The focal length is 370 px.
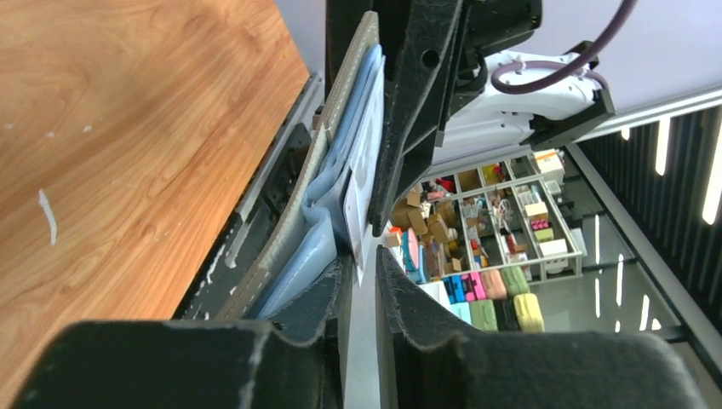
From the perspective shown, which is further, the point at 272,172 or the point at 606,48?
the point at 606,48

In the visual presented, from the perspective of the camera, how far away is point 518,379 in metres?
0.031

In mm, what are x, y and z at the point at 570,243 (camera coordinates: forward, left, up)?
(4157, -2308, -398)

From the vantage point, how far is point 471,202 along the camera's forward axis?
5.134 meters

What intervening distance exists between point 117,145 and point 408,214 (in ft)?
13.288

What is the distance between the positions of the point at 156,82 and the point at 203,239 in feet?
0.483

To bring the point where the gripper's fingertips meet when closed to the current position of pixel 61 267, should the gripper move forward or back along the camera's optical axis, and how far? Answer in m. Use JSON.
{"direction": "forward", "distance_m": 0.071}

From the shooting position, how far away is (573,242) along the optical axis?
13.644 ft

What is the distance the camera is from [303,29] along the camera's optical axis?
0.690m

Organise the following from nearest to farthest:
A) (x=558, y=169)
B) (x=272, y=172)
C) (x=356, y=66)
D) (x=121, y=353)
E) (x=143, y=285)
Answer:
(x=121, y=353), (x=356, y=66), (x=143, y=285), (x=272, y=172), (x=558, y=169)

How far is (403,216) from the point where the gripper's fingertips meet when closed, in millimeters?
4165

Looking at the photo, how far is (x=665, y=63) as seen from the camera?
26.68 inches

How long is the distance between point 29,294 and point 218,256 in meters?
0.157

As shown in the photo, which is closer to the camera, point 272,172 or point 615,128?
point 272,172

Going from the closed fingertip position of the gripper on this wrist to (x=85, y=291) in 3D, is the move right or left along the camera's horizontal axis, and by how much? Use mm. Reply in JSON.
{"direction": "left", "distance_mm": 177}

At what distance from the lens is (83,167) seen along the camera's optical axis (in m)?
0.248

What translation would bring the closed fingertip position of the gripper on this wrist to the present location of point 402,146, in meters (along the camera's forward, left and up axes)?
(0.008, -0.016, 0.044)

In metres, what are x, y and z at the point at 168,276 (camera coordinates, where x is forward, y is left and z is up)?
(0.292, 0.159, -0.055)

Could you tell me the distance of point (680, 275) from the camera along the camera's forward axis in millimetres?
3866

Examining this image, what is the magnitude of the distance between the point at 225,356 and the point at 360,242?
0.107 meters

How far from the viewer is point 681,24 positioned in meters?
0.636

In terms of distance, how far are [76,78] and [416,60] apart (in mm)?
248

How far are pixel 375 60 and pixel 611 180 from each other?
537.2 cm

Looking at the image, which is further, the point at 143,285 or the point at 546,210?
the point at 546,210

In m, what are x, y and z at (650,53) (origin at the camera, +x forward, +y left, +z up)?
(0.669, -0.519, 0.285)

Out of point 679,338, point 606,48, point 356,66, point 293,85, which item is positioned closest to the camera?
point 356,66

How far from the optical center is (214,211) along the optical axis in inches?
14.20
